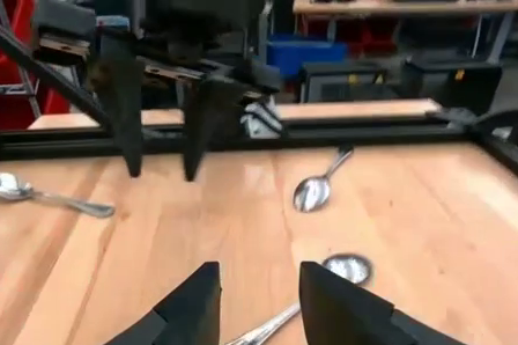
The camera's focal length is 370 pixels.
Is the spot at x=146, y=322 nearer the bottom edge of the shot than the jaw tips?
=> Yes.
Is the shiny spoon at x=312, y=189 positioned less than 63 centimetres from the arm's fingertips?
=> Yes
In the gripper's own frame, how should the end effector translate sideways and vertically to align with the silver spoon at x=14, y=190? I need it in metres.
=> To center the silver spoon at x=14, y=190 on the tool axis, the gripper moves 0.274 metres left and 0.083 metres down.
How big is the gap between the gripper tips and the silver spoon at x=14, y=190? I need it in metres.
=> The silver spoon at x=14, y=190 sits 0.446 metres from the gripper's fingertips.
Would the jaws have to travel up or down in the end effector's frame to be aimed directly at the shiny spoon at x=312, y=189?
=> In the gripper's own frame, the vertical direction toward the shiny spoon at x=312, y=189 is down.
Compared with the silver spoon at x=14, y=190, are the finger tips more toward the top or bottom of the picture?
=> The finger tips are closer to the bottom edge than the silver spoon at x=14, y=190.
